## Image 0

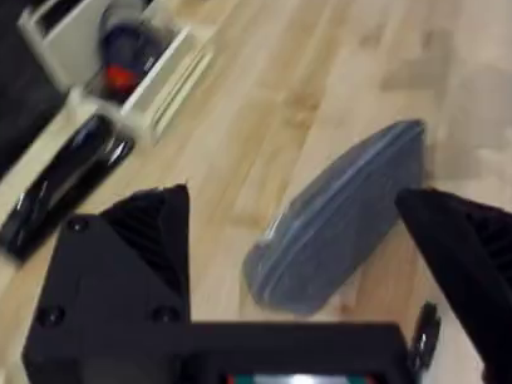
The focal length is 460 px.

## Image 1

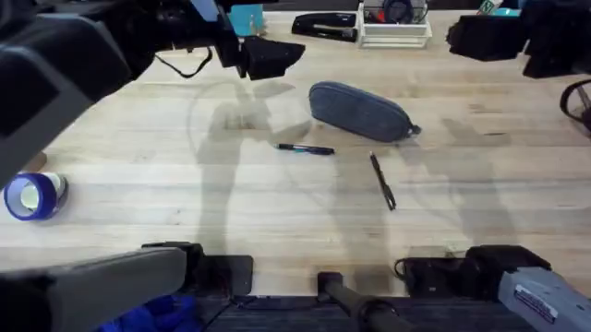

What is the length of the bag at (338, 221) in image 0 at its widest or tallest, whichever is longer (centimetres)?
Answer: 22.6 cm
